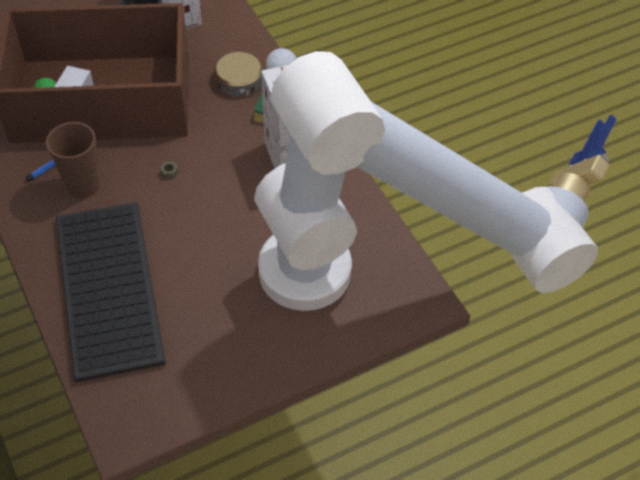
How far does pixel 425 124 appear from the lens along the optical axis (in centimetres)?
285.3

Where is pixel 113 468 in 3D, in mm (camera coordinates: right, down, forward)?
(-279, 309, 1407)

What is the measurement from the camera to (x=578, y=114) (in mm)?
2883

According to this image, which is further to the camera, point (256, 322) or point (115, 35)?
point (115, 35)

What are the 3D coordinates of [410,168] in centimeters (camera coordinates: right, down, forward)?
(11.9, -9.4, 136.8)

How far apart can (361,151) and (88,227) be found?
519 millimetres

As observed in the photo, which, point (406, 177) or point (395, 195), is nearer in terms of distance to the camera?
point (406, 177)

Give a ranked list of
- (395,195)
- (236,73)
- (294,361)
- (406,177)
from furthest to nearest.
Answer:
(395,195)
(236,73)
(294,361)
(406,177)

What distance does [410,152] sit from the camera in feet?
4.463

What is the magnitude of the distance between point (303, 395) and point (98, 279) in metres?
0.360

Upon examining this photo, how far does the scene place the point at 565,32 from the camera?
10.112 ft

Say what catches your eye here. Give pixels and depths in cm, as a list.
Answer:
- can [238,74]: 181.1 cm
- keyboard [108,292]: 156.1 cm

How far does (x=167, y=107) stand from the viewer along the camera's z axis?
171.2 cm

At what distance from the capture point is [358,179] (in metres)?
1.718

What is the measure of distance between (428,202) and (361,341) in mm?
245

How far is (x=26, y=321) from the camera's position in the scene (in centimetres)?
245.7

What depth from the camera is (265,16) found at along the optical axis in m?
3.107

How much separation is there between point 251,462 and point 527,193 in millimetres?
1011
